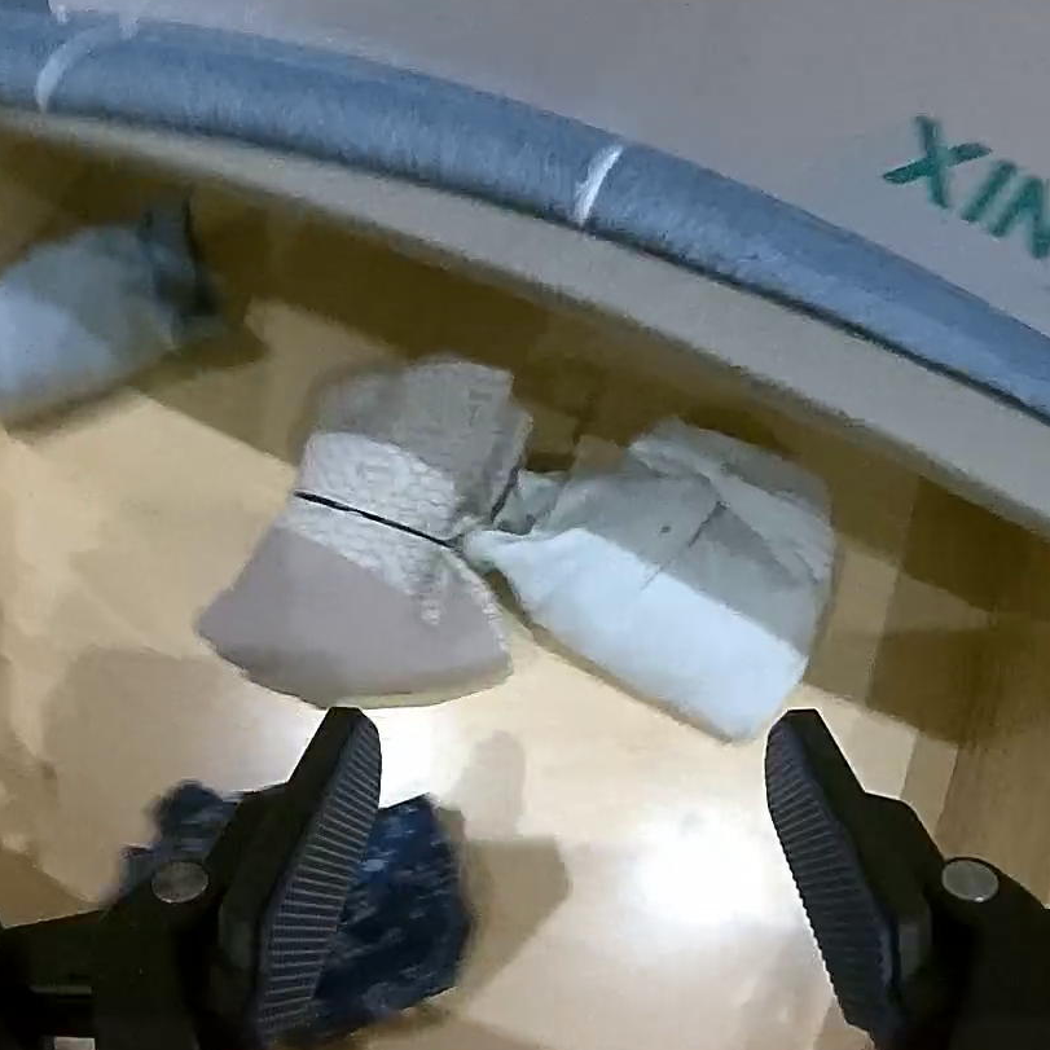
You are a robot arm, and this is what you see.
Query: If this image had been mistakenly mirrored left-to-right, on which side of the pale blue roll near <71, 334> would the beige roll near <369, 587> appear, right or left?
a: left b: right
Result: a
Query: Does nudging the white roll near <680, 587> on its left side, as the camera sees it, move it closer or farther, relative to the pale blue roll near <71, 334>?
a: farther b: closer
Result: a
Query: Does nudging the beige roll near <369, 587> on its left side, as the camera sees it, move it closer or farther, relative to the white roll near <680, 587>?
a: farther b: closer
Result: b
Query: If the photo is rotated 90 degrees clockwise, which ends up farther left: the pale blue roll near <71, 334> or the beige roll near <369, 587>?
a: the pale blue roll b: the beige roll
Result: b
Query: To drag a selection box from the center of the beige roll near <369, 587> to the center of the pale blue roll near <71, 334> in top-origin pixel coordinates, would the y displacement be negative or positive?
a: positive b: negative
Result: b
